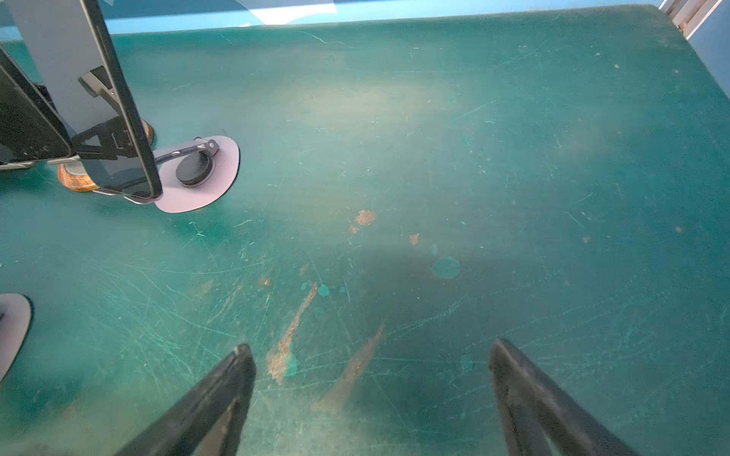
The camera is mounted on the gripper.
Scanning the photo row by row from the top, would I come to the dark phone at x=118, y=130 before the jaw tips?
yes
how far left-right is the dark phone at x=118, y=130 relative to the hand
162 millimetres left
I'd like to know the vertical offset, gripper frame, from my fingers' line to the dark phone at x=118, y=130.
55 millimetres up
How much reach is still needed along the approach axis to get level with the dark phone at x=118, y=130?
112 millimetres
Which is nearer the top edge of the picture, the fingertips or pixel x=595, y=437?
the fingertips
